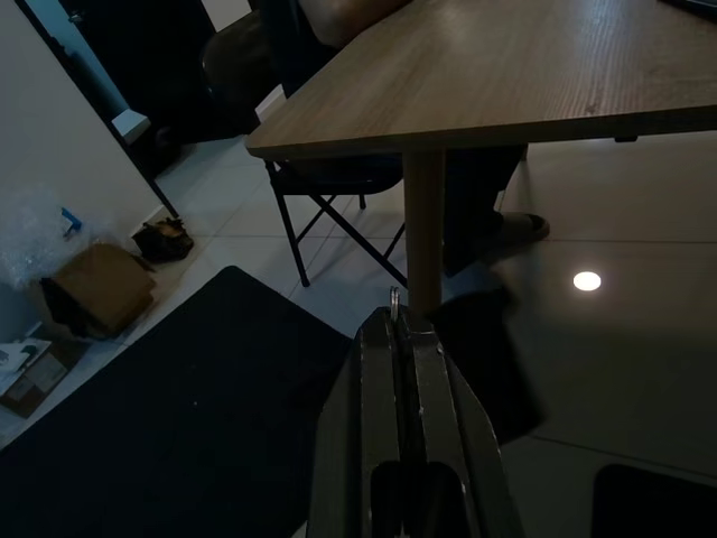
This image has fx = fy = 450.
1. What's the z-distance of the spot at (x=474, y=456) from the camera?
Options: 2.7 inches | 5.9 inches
2.7 inches
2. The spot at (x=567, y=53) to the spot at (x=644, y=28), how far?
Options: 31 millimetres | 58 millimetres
58 millimetres
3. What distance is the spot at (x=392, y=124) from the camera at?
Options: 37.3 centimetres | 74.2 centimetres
37.3 centimetres
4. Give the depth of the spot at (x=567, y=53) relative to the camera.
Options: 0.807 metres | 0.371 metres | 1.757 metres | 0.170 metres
0.371 metres
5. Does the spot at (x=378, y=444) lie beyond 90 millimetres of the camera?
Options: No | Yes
No
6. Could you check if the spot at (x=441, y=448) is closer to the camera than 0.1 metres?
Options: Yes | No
Yes
